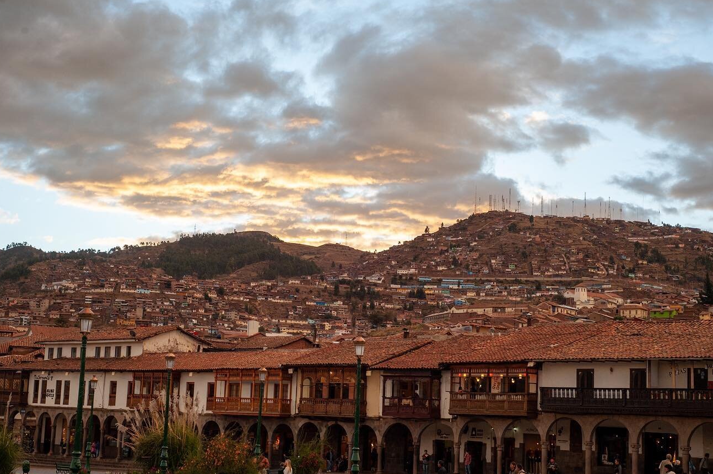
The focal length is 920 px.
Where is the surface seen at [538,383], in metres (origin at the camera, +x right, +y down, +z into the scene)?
(8.16, 6.59, 41.35)

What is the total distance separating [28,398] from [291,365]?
2702 cm

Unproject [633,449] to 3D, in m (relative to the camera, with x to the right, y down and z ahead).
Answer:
(10.97, 8.40, 36.50)

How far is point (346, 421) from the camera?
49.5m

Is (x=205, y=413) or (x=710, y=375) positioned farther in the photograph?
(x=205, y=413)

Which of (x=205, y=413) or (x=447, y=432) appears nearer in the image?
(x=447, y=432)

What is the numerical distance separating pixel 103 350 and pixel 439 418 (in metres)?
31.0

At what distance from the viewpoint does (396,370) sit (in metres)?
47.6

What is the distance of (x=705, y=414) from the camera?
114 feet

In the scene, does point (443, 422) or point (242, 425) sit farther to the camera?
point (242, 425)

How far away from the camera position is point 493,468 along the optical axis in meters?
44.0

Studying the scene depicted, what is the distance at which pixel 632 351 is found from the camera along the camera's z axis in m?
38.2

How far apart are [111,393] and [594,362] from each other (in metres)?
35.8

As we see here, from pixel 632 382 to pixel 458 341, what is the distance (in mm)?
14555

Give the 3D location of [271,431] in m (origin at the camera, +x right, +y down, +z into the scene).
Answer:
(-4.93, 11.25, 53.18)

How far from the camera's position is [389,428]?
48864 millimetres

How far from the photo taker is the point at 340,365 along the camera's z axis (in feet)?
162

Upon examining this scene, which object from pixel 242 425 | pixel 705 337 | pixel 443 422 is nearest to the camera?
pixel 705 337

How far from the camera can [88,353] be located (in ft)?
224

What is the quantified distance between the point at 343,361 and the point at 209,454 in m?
25.7

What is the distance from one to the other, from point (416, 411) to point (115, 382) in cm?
2528

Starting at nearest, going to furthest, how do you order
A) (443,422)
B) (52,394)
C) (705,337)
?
(705,337), (443,422), (52,394)

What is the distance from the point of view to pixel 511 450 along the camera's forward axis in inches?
1742
